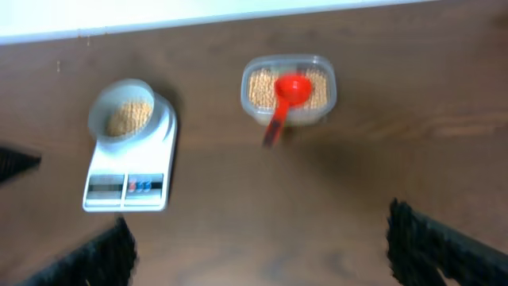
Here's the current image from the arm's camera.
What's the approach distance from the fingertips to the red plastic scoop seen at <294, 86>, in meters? 0.380 m.
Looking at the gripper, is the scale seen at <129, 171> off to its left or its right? Left.
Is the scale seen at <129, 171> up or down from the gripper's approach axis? Down.
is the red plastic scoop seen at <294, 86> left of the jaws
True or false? False.
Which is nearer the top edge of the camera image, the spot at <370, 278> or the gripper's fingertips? The gripper's fingertips.
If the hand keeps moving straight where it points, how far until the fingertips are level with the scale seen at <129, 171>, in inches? 12.6 in.
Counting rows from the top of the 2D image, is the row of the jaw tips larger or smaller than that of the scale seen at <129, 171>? Larger.
